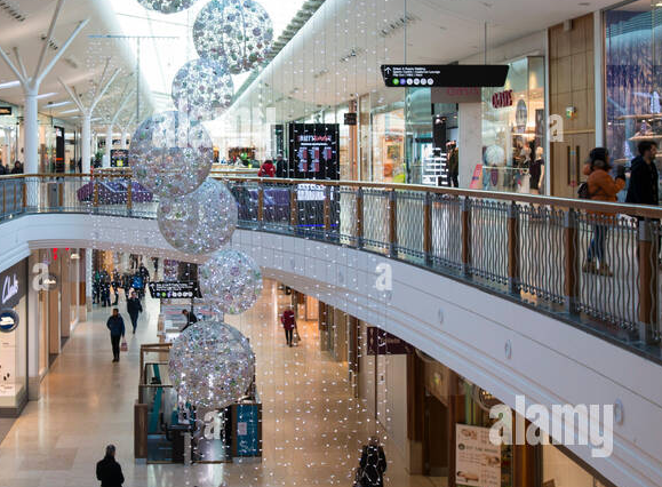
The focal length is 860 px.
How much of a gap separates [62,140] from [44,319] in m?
23.2

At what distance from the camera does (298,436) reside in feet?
65.3

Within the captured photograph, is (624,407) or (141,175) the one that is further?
(141,175)

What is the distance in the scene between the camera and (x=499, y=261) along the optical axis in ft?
26.9

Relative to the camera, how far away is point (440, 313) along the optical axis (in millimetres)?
9427

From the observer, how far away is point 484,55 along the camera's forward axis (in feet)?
72.8

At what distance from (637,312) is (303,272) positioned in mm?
8890

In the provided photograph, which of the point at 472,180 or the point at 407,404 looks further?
the point at 472,180

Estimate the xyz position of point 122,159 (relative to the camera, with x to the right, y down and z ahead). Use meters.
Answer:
(-9.65, -3.89, 38.93)

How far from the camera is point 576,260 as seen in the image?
6.67 metres

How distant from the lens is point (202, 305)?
1007 cm

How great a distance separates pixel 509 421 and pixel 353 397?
10613 mm

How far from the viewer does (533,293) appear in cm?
751

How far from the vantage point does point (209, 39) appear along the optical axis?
30.4 feet

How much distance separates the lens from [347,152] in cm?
3590

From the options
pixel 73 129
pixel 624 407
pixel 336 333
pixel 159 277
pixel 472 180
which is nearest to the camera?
pixel 624 407

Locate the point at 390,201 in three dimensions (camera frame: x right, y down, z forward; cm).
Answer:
(73, -55, 1119)

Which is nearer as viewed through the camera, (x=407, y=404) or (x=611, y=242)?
(x=611, y=242)

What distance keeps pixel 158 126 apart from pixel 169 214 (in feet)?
3.28

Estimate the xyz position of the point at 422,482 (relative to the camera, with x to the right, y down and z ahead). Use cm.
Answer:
(167, 453, 1719)

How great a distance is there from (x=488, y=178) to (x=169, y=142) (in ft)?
48.1

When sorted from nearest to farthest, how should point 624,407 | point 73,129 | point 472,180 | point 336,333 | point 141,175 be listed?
point 624,407 → point 141,175 → point 472,180 → point 336,333 → point 73,129

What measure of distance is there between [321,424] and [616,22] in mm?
11070
